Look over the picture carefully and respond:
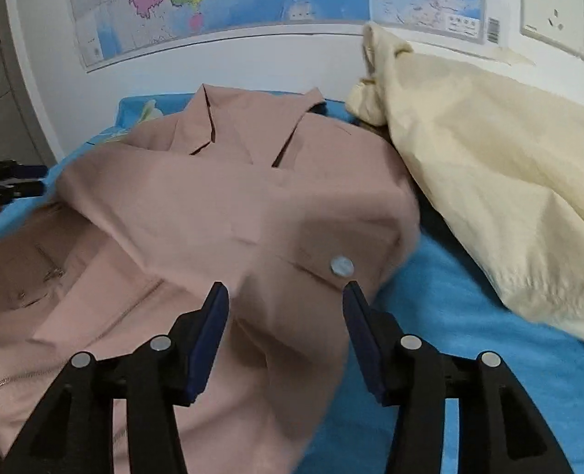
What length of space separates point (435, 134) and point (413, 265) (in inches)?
4.33

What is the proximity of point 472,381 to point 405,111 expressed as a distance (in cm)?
21.3

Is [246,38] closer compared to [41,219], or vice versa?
[41,219]

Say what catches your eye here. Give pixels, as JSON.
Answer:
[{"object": "cream garment", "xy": [513, 179]}]

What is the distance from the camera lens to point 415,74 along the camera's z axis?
0.216m

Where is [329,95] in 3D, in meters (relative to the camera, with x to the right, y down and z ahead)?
(0.056, -0.209, 0.381)

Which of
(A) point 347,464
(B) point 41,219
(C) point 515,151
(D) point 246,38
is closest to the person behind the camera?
(A) point 347,464

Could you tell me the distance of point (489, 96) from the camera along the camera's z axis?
0.187 metres

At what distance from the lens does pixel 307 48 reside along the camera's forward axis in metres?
0.336

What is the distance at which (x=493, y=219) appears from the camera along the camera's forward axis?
0.544 feet

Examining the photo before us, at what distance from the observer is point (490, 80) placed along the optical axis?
19.2cm

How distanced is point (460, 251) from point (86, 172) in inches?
15.91

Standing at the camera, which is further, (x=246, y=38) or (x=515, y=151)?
(x=246, y=38)

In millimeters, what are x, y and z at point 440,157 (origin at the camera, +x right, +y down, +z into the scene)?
(123, -64, 205)

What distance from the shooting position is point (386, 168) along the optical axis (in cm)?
23.5

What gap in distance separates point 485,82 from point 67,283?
16.95 inches

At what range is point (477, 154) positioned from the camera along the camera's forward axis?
0.195 metres

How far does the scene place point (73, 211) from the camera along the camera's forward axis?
26.4 cm
